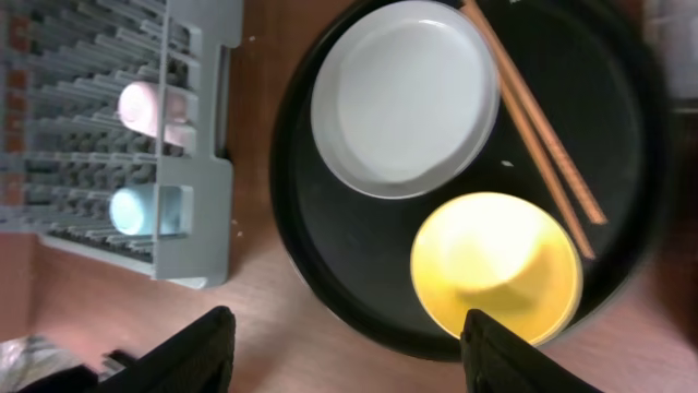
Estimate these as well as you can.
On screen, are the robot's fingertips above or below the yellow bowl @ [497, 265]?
below

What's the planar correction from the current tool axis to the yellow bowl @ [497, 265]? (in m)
right by 0.131 metres, down by 0.112 metres

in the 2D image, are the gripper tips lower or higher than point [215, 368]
higher

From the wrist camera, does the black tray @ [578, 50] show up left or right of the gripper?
right

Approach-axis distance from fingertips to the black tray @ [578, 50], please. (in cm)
roughly 23.5 centimetres

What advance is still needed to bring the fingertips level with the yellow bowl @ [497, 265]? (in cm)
roughly 18.4 centimetres

